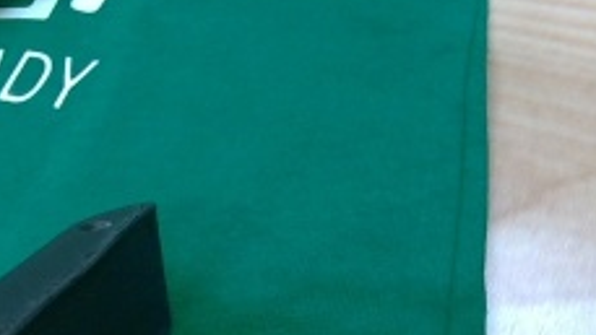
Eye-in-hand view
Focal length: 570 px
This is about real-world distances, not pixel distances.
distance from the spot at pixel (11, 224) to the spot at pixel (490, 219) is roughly 8.4 centimetres
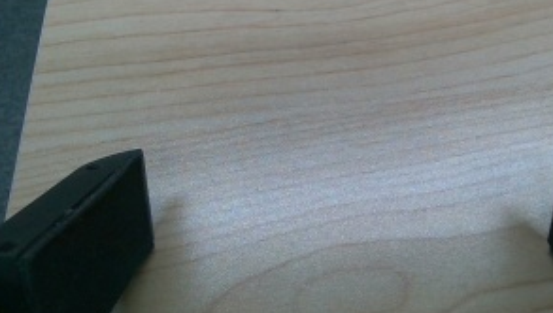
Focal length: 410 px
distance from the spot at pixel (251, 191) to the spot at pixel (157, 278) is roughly 2.9 centimetres
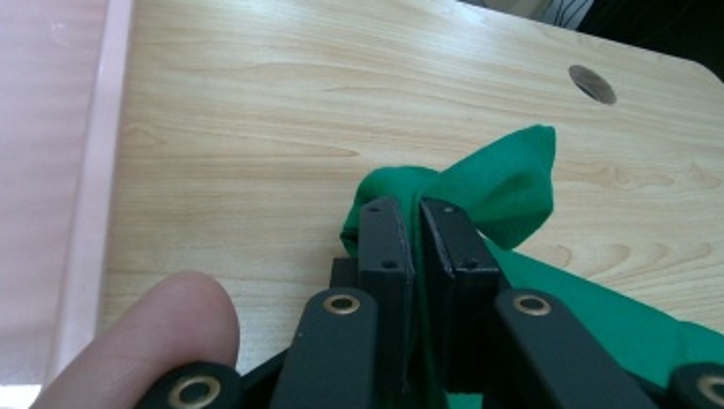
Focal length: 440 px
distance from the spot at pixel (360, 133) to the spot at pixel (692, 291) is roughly 22.3 centimetres
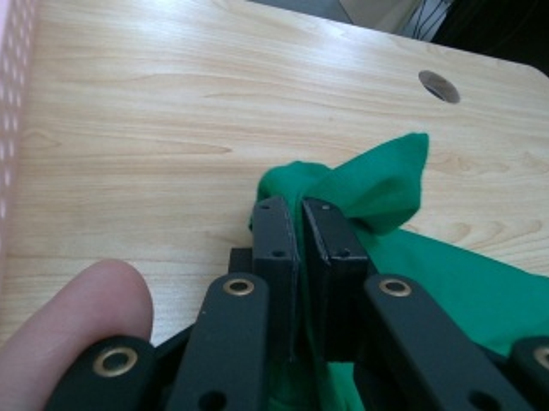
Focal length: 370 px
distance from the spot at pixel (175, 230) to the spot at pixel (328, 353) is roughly 11.7 centimetres
